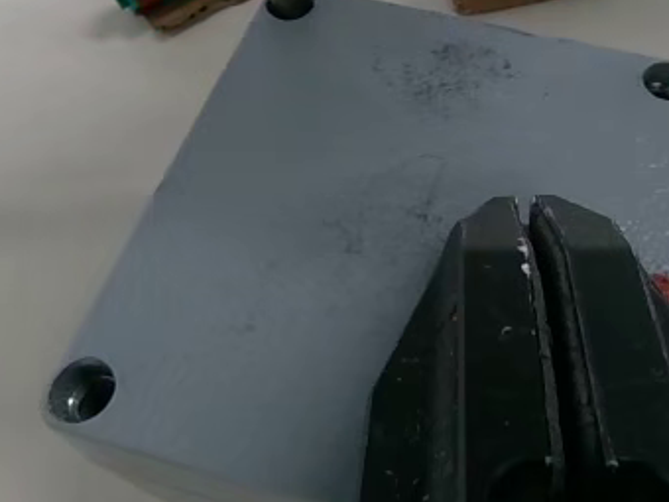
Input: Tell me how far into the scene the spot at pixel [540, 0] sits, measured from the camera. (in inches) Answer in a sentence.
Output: Relative to the camera, the spot at pixel [540, 0] sits at a depth of 7.4 inches.
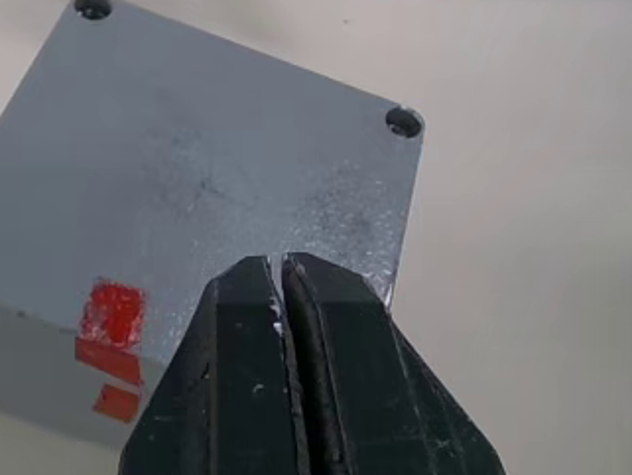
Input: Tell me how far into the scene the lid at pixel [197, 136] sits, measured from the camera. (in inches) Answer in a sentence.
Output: Relative to the camera, the lid at pixel [197, 136] sits at a depth of 5.5 inches.
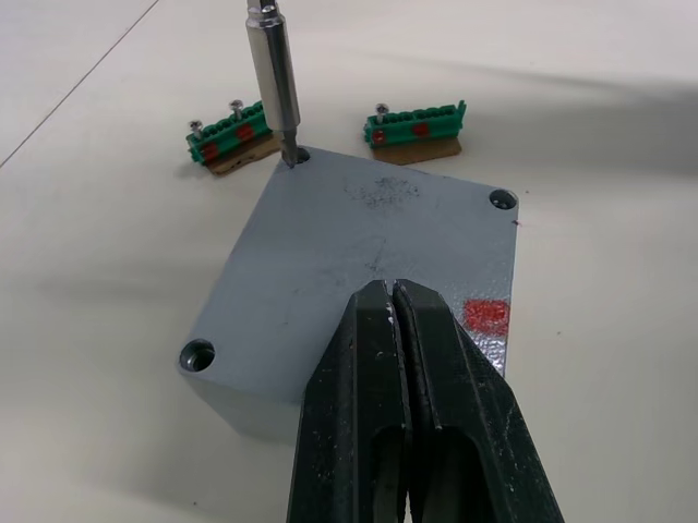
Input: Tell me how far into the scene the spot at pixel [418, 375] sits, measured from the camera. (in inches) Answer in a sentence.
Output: Relative to the camera, the spot at pixel [418, 375] sits at a depth of 2.6 inches.
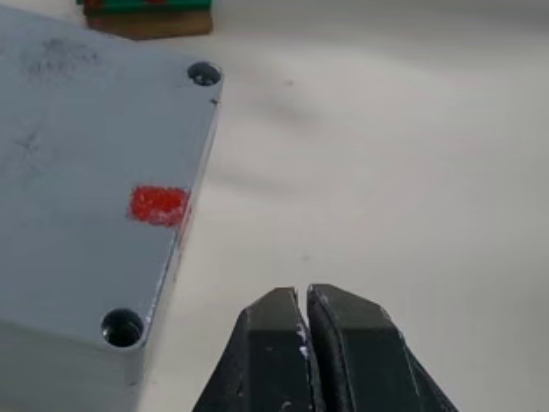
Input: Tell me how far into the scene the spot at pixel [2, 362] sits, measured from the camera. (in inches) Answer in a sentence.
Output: Relative to the camera, the spot at pixel [2, 362] sits at a depth of 5.1 inches.
